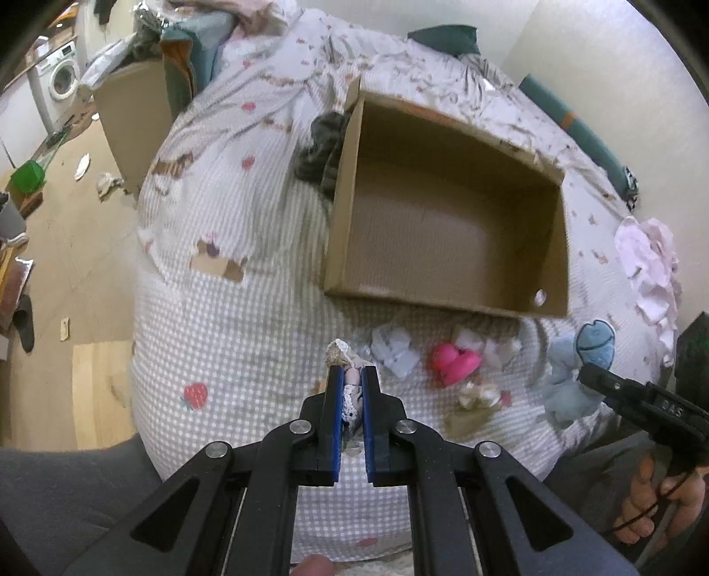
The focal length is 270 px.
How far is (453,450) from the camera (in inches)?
2.74

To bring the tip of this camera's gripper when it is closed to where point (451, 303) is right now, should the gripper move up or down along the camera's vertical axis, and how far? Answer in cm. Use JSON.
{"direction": "up", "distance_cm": 3.3}

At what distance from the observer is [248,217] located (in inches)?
11.41

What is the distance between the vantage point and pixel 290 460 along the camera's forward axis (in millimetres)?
64

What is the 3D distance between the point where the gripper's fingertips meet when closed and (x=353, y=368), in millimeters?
10

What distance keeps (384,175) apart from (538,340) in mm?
300

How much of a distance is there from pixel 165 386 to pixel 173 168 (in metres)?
0.327

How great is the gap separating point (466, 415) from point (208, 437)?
24.4 centimetres

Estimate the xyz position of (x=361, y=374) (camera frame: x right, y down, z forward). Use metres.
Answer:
(0.004, 0.031, 0.115)

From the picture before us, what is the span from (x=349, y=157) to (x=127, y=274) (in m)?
0.915

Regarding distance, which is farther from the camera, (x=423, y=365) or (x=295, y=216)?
(x=295, y=216)

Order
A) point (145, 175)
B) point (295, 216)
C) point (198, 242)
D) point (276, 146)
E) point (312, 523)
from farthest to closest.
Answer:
point (145, 175)
point (276, 146)
point (295, 216)
point (198, 242)
point (312, 523)

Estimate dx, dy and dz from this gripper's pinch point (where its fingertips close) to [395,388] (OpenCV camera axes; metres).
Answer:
(0.043, 0.049, 0.120)

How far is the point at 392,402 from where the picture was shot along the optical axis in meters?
0.093

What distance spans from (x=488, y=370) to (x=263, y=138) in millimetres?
452

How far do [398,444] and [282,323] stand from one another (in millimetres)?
192

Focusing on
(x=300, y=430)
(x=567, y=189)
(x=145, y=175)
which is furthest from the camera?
(x=145, y=175)

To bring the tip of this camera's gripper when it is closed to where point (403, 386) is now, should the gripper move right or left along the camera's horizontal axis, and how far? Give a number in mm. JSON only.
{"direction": "right", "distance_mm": 50}

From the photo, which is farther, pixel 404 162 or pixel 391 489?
pixel 404 162

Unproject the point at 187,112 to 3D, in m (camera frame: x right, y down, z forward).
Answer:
(-0.288, -0.330, 0.327)

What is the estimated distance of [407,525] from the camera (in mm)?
194

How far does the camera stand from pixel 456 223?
1.093ft

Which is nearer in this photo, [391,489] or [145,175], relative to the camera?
[391,489]

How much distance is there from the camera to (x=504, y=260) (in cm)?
34.6

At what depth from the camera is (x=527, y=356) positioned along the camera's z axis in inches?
11.73

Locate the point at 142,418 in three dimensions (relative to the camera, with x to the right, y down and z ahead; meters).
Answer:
(-0.203, 0.113, 0.189)

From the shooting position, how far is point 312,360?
242 millimetres
